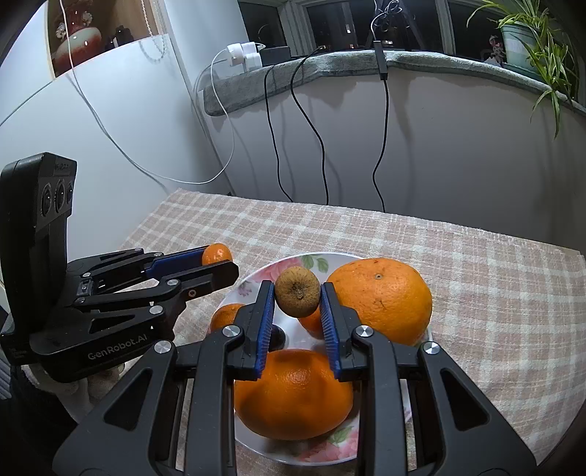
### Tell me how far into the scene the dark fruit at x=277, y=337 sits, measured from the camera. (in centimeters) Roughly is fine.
17 centimeters

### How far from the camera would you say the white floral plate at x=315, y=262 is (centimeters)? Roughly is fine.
21 centimeters

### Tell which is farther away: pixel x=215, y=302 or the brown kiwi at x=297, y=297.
pixel x=215, y=302

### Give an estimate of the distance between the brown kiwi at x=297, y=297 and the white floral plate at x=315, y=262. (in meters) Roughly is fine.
0.10 meters

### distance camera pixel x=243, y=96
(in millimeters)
416 millimeters

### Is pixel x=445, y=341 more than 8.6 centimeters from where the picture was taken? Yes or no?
yes

